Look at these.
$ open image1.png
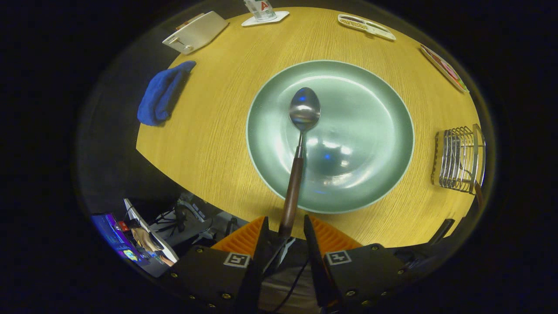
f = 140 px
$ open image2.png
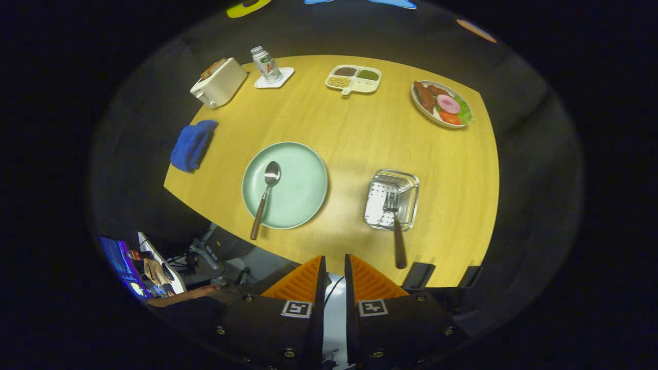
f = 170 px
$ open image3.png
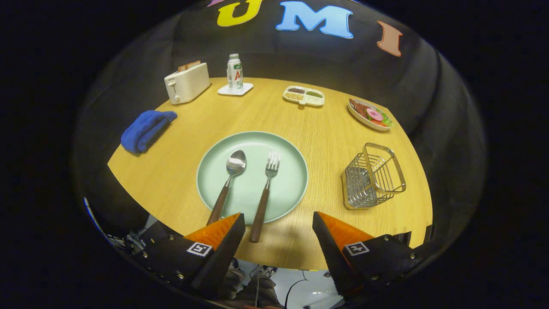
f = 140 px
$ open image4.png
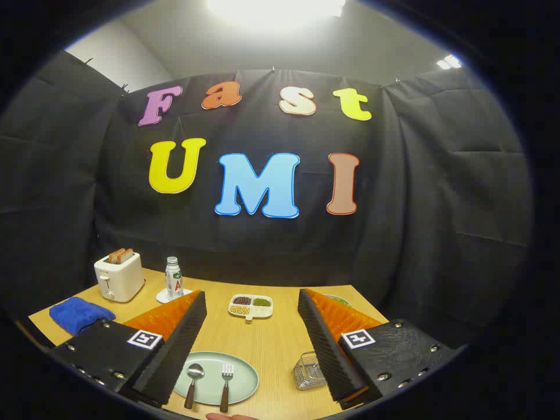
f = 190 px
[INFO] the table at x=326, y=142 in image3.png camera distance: 33.7 centimetres.
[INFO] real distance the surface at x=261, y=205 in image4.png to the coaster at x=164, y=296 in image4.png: 60.2 centimetres.
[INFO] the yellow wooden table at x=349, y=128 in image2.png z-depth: 38.3 centimetres.
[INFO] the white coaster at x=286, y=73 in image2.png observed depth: 44.9 centimetres.
